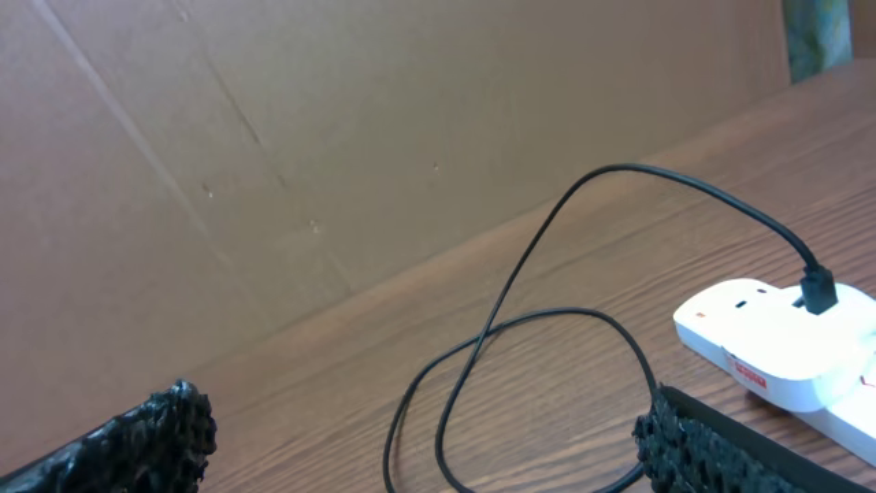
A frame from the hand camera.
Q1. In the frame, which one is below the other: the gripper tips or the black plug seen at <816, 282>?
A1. The gripper tips.

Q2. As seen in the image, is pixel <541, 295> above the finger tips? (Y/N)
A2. Y.

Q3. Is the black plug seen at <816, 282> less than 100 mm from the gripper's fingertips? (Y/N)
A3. N.

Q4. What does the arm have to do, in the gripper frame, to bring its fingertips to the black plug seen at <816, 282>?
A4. Right: 7.6 in, down: 1.5 in, forward: 4.8 in.

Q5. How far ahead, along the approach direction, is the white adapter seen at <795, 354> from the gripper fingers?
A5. 4.1 in.

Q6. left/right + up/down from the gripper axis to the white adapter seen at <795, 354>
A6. Right: 7.0 in, down: 2.7 in.

